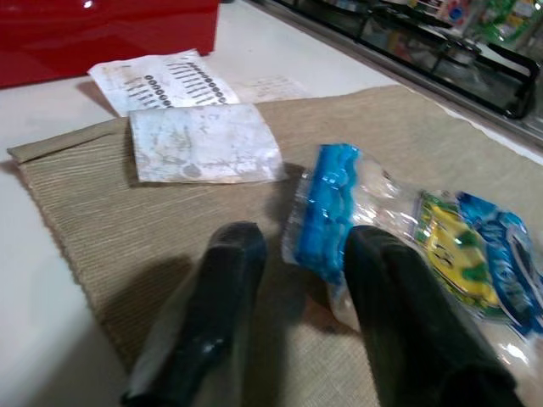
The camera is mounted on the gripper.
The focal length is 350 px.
**what depth is the spot at pixel [514, 367] at
(A) 71 millimeters
(B) 110 millimeters**
B

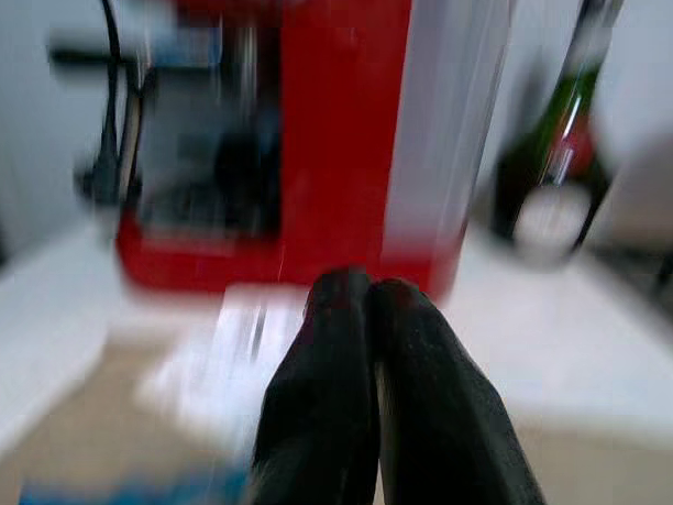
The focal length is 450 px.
**what depth is the spot at pixel [90, 441] at
(A) 188 millimeters
(B) 105 millimeters
(C) 337 millimeters**
A

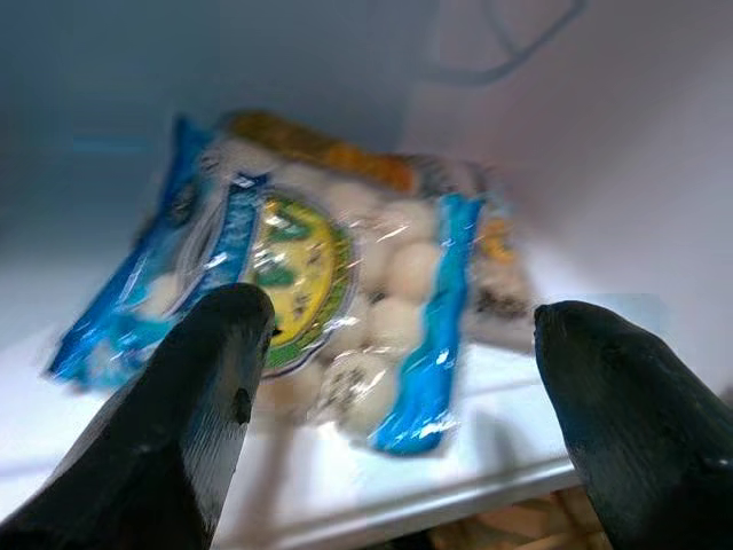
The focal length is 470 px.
**what depth is the spot at pixel [456, 72] at
(A) 140 millimeters
(B) 273 millimeters**
B

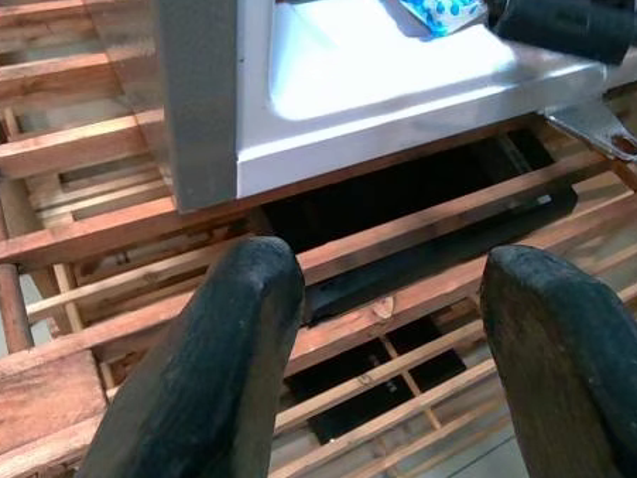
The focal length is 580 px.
**what depth is the spot at pixel [110, 234] at
(A) 211 millimeters
(B) 454 millimeters**
A

